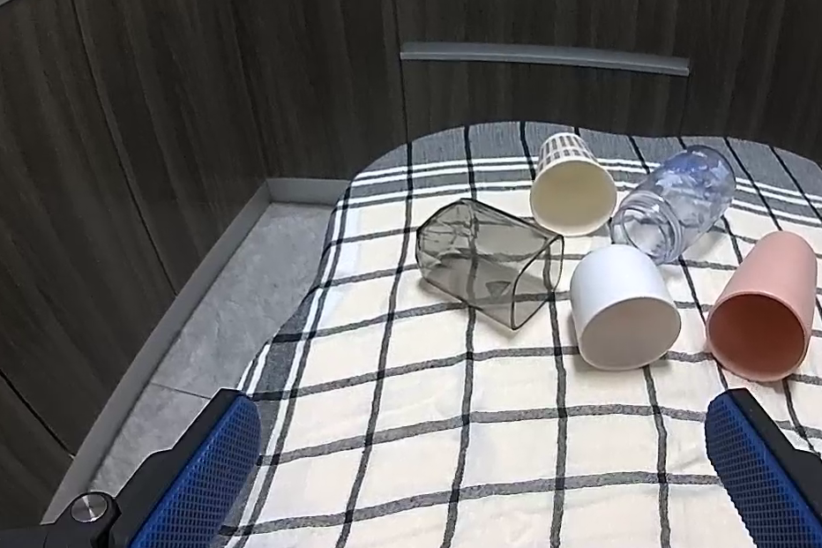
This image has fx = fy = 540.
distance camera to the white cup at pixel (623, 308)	31.7 cm.
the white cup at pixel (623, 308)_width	6.2 cm.
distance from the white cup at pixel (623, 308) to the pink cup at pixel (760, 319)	11.7 cm.
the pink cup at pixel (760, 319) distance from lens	34.6 cm.
